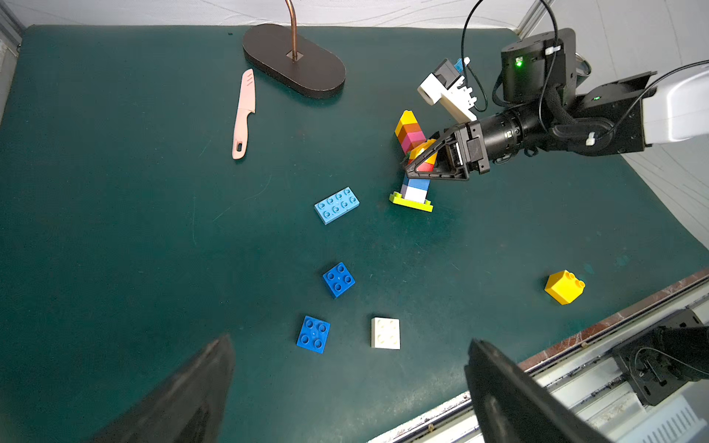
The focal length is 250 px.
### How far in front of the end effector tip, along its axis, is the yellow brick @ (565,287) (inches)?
Roughly 8.6 in.

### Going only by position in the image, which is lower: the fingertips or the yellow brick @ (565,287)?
In the image, the fingertips appear lower than the yellow brick @ (565,287).

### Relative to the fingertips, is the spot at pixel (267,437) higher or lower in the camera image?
The spot at pixel (267,437) is lower in the camera image.

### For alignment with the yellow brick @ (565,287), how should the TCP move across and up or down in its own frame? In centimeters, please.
You'd move 31.8 cm to the right and 16.6 cm down.

